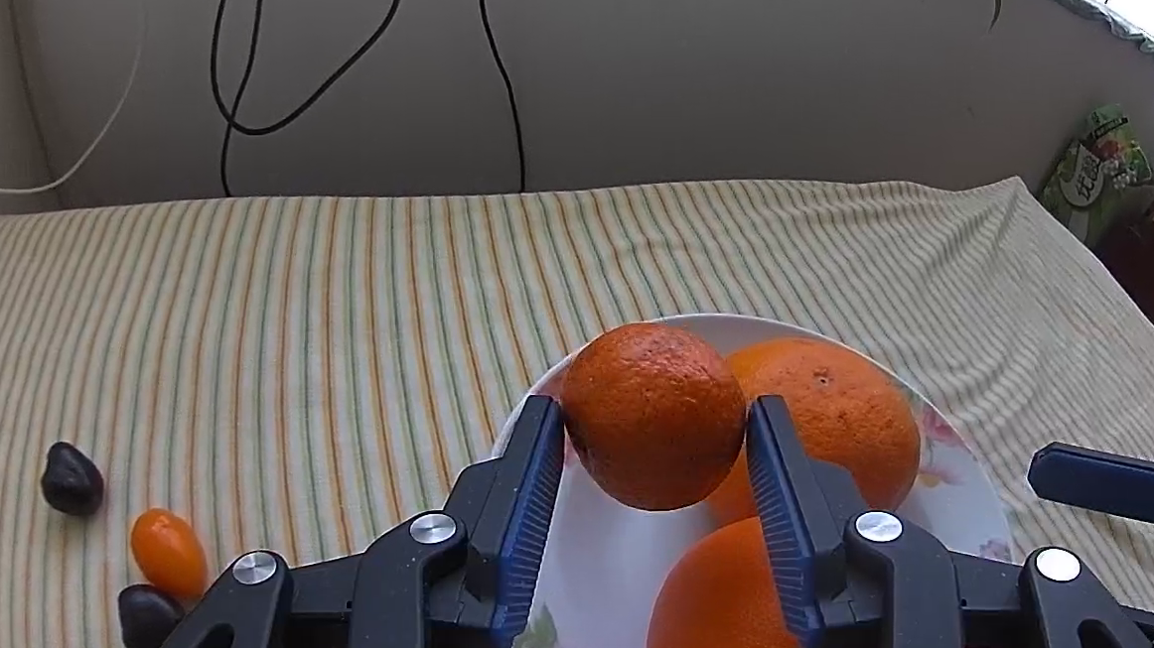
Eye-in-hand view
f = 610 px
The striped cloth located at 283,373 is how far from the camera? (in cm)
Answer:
19.5 centimetres
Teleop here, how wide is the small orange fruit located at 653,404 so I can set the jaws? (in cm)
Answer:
3.2 centimetres
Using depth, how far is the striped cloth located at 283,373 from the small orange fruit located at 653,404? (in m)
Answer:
0.167 metres
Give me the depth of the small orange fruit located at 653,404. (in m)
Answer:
0.105 metres
